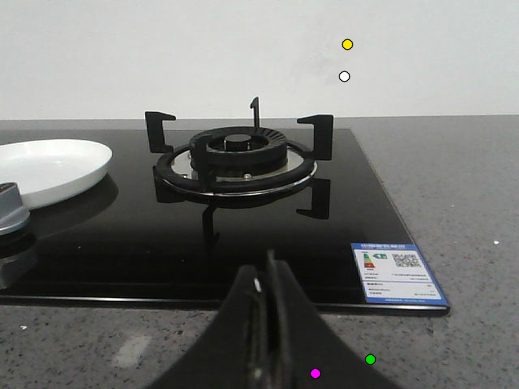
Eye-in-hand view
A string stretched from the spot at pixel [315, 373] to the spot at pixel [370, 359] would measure 0.158 metres.
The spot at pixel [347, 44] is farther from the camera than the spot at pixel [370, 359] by 0.462 metres.
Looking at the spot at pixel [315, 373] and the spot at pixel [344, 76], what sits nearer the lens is the spot at pixel [315, 373].
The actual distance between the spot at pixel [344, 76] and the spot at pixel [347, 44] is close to 0.049 metres.
